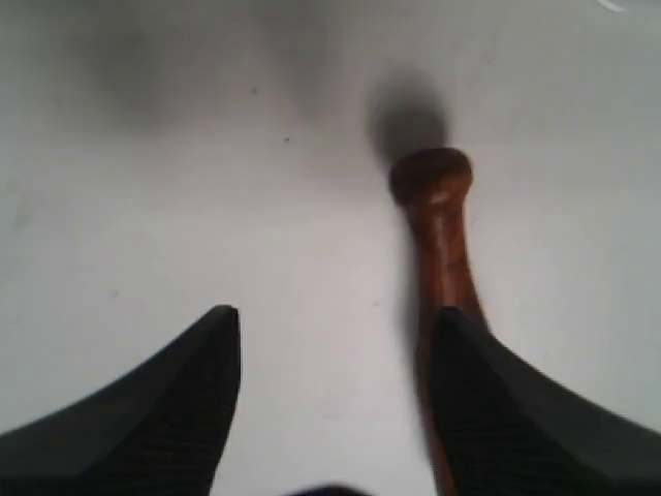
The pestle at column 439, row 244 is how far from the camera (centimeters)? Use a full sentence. From where the picture was taken, the pestle at column 439, row 244 is about 15.7 centimeters away.
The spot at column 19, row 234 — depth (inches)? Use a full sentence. The distance between the lens and the spot at column 19, row 234 is 6.4 inches.
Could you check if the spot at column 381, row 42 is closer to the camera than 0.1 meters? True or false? False
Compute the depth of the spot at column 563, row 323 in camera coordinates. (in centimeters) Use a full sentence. Seen from the camera, the spot at column 563, row 323 lies at a depth of 19.4 centimeters.
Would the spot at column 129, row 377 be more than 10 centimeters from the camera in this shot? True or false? False
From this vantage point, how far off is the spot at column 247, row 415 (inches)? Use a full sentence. From the viewpoint of this photo, the spot at column 247, row 415 is 7.9 inches away.
